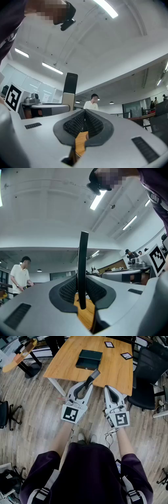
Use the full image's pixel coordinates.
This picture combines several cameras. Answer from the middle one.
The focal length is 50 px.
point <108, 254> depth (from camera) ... 5869 millimetres.
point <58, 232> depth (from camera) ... 2010 millimetres.
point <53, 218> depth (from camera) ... 2115 millimetres.
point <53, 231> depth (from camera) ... 1913 millimetres.
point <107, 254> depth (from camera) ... 5987 millimetres.
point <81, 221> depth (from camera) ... 2776 millimetres.
